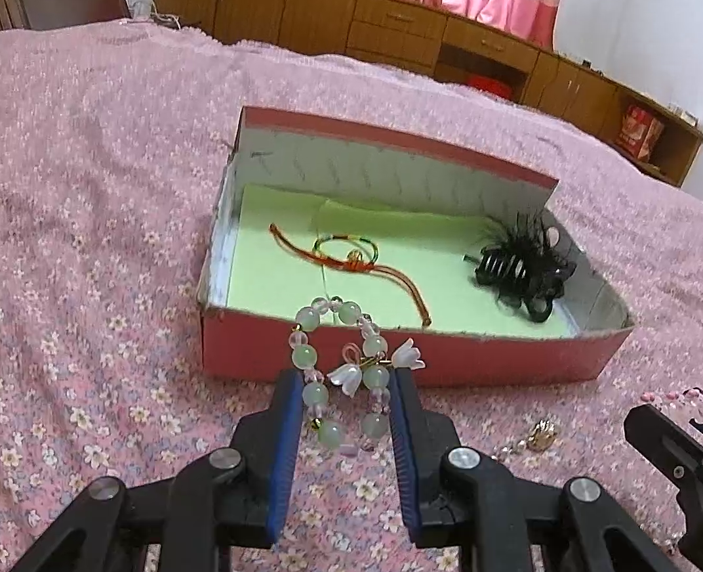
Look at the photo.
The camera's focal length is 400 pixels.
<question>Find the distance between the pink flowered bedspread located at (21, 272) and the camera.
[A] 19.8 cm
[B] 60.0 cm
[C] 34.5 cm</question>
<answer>[A] 19.8 cm</answer>
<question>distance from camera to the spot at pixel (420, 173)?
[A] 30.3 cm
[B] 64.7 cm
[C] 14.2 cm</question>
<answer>[A] 30.3 cm</answer>
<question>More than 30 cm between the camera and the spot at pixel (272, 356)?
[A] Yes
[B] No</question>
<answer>[B] No</answer>
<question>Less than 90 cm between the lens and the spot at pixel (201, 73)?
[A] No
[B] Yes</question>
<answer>[B] Yes</answer>
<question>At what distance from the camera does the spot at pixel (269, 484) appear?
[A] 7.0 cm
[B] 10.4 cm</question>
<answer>[A] 7.0 cm</answer>
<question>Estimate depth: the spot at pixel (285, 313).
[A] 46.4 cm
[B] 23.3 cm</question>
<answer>[B] 23.3 cm</answer>
